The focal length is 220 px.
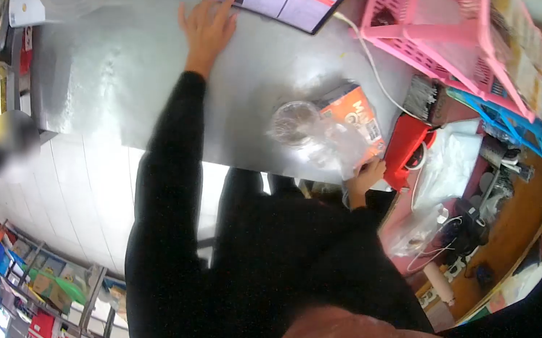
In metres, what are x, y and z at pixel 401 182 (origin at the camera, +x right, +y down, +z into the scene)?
(0.362, 0.041, 0.545)

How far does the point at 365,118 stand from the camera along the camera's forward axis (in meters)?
0.444

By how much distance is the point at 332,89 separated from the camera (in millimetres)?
476

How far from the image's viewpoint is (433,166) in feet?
1.758

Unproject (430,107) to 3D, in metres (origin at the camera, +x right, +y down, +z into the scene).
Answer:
(0.468, -0.172, 0.515)

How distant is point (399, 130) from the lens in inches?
20.89

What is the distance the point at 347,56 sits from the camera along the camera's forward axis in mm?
433

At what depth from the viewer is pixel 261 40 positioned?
0.404 metres

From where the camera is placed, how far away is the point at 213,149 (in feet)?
1.654

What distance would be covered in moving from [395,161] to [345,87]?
0.251m

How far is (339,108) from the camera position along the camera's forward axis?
0.429 meters

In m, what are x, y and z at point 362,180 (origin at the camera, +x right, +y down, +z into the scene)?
(0.240, 0.032, 0.554)

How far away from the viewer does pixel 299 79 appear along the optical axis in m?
0.456
